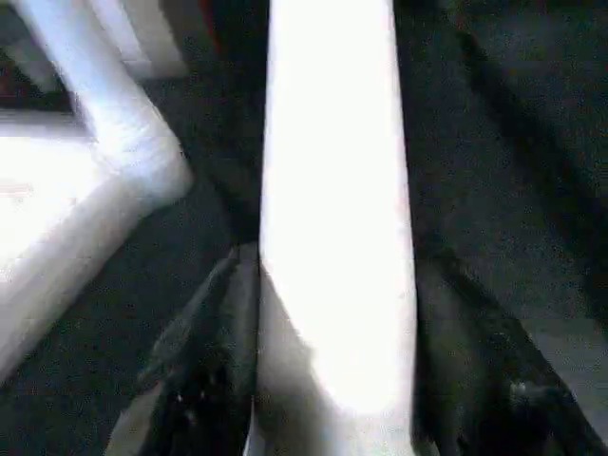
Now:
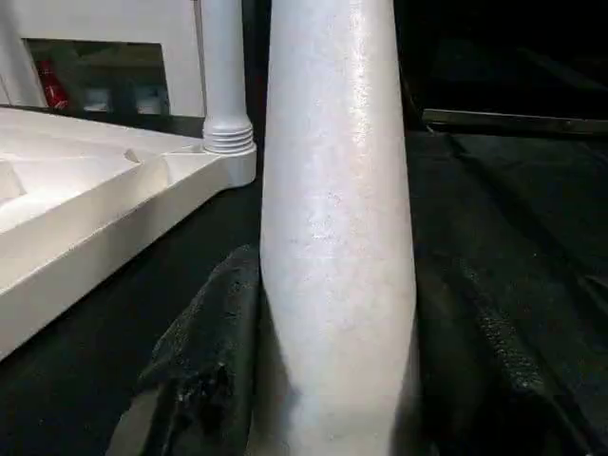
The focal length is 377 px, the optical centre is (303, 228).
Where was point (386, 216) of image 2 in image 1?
moved
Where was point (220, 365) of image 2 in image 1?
on the gripper
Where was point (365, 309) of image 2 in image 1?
moved
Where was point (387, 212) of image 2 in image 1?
moved
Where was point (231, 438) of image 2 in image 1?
on the gripper
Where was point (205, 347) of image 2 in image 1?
on the gripper
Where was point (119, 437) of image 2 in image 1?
on the gripper
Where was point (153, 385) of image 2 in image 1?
on the gripper
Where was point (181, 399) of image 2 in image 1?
on the gripper
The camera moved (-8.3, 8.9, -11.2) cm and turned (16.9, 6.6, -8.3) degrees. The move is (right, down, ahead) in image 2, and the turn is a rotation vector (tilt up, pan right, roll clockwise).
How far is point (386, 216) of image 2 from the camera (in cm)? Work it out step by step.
Match in image 1: it moved, so can't triangulate
Estimated depth: about 9.2 cm
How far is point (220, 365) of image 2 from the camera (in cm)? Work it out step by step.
Match in image 1: it moves with the camera, so can't triangulate
Estimated depth: about 6.3 cm
